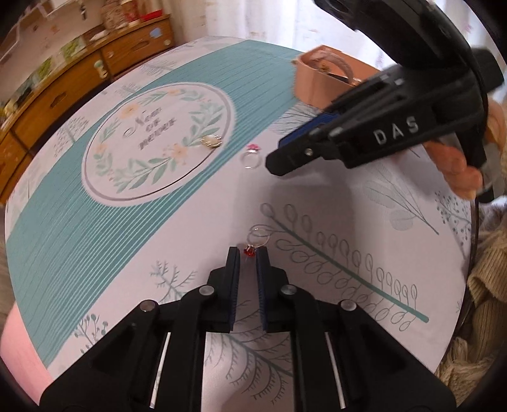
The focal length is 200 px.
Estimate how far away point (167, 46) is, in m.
0.65
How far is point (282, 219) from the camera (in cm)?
14.4
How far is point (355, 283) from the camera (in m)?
0.12
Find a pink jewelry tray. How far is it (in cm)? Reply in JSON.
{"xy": [309, 82], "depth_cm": 18.6}
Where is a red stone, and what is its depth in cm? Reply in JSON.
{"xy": [256, 242], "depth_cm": 13.6}
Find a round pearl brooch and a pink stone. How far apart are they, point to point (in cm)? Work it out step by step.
Round pearl brooch: at (211, 141), depth ≈ 18.0 cm
Pink stone: at (251, 157), depth ≈ 17.1 cm
Offset in the image plane ≈ 4.3 cm
Depth offset = 18.0 - 17.1 = 0.9 cm
Straight-line distance = √(offset in the image plane² + depth offset²) = √(4.3² + 0.9²) = 4.4 cm
